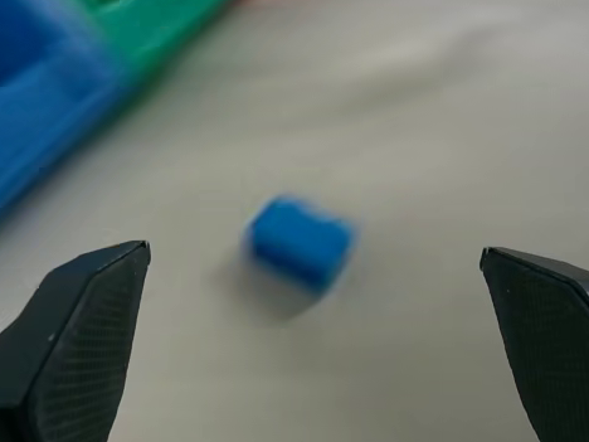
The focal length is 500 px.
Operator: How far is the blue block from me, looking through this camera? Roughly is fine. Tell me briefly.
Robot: Depth: 17 centimetres.
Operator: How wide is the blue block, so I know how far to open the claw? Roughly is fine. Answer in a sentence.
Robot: It's about 3 centimetres across.
